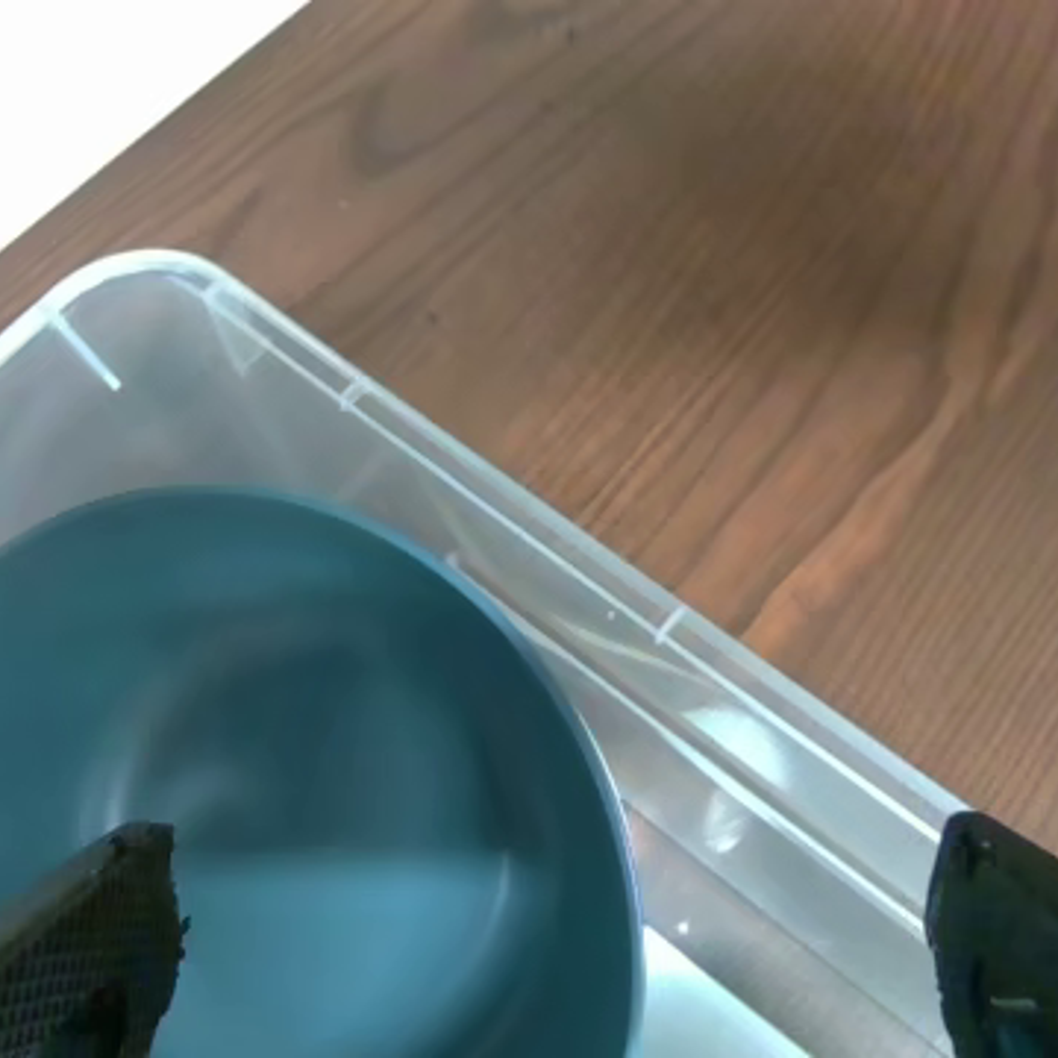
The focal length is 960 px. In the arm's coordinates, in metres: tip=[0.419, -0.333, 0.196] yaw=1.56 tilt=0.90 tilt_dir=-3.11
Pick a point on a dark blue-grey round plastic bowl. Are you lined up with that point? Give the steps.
Dark blue-grey round plastic bowl: pixel (210, 665)
Spot straight below the gripper: (564, 943)
Gap right in the picture: about -0.083 m
Gap up in the picture: about 0.058 m
Picture right, in the arm's axes = (cos(yaw), sin(yaw)) = (cos(1.56), sin(1.56)) = (0.011, 1.000)
Picture up, in the arm's axes = (-sin(yaw), cos(yaw)) = (-1.000, 0.011)
Move = gap right * picture right + gap up * picture up = -0.083 * (0.011, 1.000) + 0.058 * (-1.000, 0.011) = (-0.059, -0.082) m
New position = tip + move = (0.419, -0.333) + (-0.059, -0.082) = (0.360, -0.415) m
Distance to move = sqrt((-0.059)^2 + (-0.082)^2) = 0.101 m
Lined up (within 0.02 m)? 0.101 >= 0.02, so no
